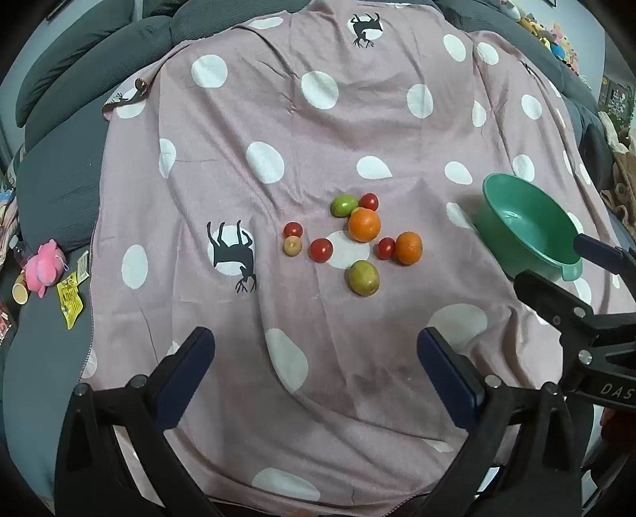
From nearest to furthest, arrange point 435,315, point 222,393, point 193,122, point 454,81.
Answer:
point 222,393
point 435,315
point 193,122
point 454,81

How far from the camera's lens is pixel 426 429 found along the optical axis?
16.8cm

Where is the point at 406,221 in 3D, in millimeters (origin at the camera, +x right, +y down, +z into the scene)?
(134, -58, 353)

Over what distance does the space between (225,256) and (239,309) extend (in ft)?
0.243

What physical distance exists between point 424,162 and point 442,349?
457mm

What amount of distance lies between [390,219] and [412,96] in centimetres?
25.2

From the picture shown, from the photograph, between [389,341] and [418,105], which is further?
[418,105]

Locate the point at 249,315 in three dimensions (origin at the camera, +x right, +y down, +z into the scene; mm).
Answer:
(-83, 67, 276)

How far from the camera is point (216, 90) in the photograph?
29.6 centimetres

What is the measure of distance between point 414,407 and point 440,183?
39.8cm

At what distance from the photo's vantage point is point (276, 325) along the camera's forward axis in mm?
237

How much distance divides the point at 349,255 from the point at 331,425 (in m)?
0.215

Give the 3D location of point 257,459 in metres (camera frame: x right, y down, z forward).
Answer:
(-0.058, 0.189, 0.167)

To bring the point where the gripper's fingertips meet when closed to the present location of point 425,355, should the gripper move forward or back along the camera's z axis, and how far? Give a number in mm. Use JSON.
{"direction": "back", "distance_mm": 32}

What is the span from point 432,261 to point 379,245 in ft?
0.249

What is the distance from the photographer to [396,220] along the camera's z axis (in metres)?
0.359

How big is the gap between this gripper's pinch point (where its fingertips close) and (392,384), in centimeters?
11.4

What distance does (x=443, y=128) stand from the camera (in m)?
0.418

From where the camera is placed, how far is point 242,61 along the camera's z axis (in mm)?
284

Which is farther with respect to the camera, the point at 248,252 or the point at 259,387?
the point at 248,252

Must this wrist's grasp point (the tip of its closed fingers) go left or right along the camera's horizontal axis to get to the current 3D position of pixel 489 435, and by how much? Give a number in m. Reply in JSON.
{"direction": "right", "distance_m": 0.047}

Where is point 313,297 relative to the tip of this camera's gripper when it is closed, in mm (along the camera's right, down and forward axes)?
(-6, 10, 157)

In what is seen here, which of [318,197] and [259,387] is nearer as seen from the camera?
[259,387]

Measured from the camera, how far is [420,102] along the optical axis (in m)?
0.366

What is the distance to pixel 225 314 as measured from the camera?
0.277m

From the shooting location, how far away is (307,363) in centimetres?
22.1

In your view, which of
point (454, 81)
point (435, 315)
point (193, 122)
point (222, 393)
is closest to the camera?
point (222, 393)
